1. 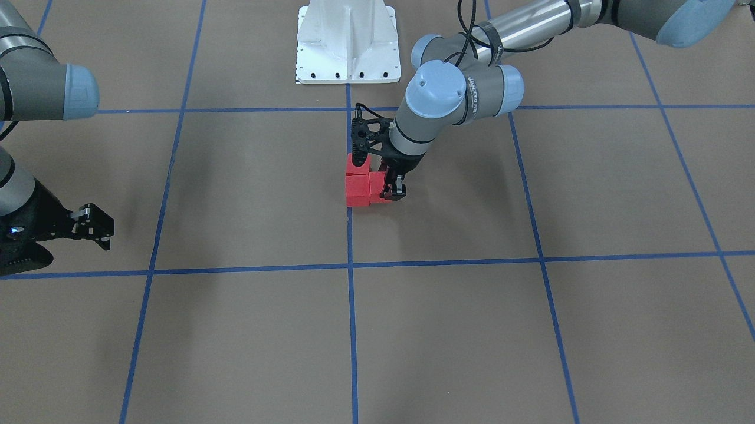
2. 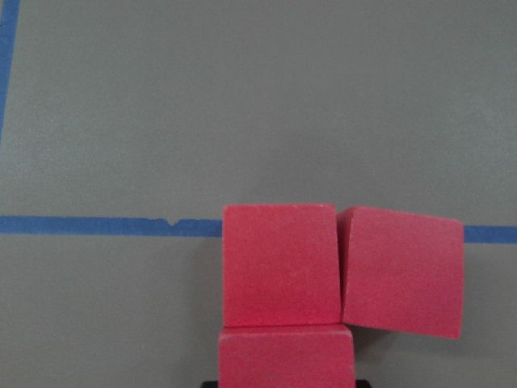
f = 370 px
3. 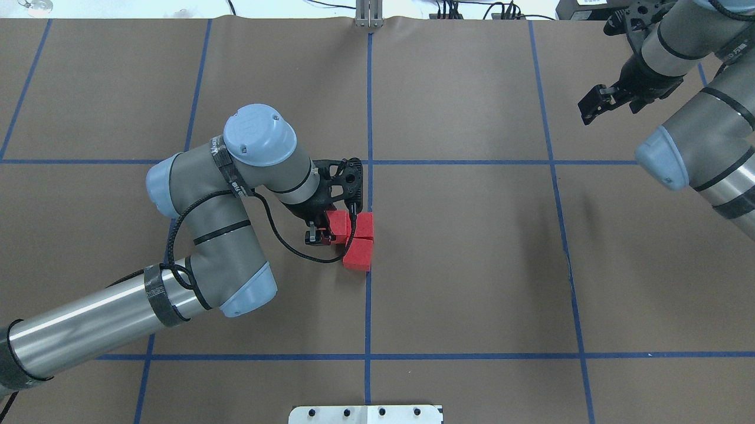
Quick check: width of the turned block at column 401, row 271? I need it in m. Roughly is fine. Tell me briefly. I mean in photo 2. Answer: 0.05 meters
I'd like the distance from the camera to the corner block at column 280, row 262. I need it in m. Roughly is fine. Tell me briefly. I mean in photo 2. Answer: 0.16 meters or so.
